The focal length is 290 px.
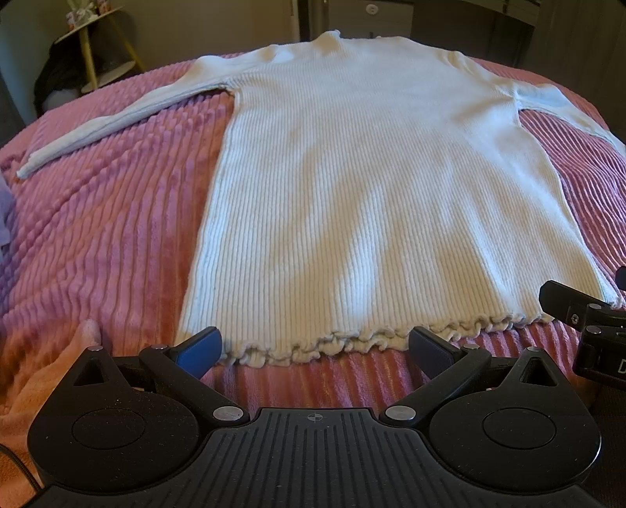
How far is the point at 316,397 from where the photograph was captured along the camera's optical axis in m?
0.161

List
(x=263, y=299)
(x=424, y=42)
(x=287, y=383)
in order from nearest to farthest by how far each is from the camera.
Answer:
(x=287, y=383)
(x=263, y=299)
(x=424, y=42)

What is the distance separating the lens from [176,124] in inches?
12.56

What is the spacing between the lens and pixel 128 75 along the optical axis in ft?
4.173

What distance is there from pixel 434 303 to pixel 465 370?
0.385 ft

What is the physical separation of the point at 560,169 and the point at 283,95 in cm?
37.4

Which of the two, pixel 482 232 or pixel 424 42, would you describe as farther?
pixel 424 42

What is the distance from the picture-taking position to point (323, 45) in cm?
43.2

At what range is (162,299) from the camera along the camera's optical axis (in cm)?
19.7

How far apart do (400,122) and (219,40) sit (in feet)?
5.775

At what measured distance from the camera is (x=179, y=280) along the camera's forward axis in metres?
0.205

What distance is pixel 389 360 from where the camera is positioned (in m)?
0.171

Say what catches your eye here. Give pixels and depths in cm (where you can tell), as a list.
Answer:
- pink ribbed bedspread (117, 219): 23.4 cm
- orange cloth (47, 389)
- white ribbed long-sleeved sweater (352, 176): 25.1 cm

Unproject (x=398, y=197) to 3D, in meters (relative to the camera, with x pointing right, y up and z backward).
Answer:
(0.069, 0.051, -0.236)

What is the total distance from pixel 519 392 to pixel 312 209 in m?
0.202

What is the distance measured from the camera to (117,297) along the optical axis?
196 millimetres

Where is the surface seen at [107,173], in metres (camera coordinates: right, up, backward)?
(-0.254, 0.103, -0.276)

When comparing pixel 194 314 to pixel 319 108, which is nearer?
pixel 194 314
